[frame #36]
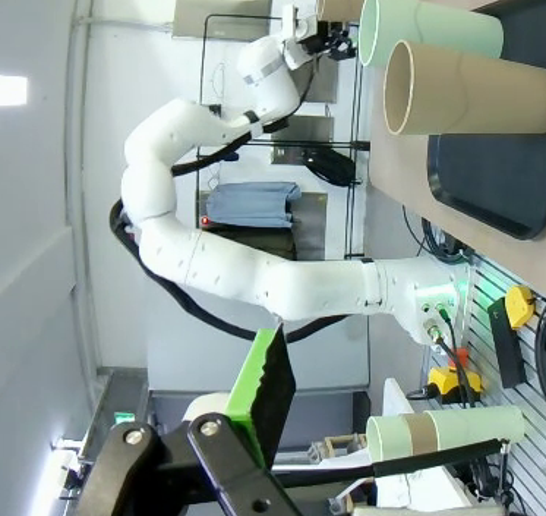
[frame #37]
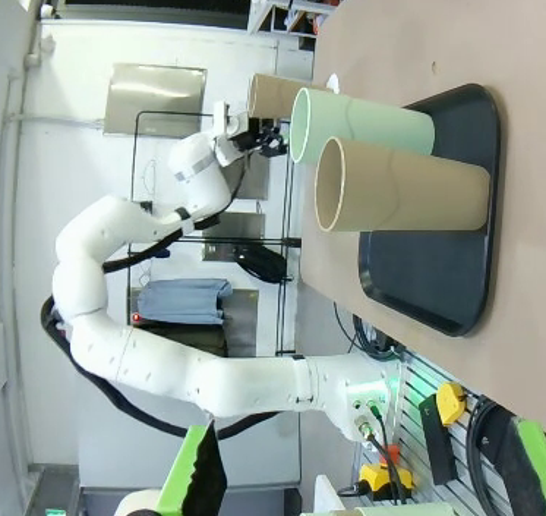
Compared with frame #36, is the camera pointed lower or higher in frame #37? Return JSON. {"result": "higher"}
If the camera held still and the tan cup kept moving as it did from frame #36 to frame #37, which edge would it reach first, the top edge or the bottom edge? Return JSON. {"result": "the bottom edge"}
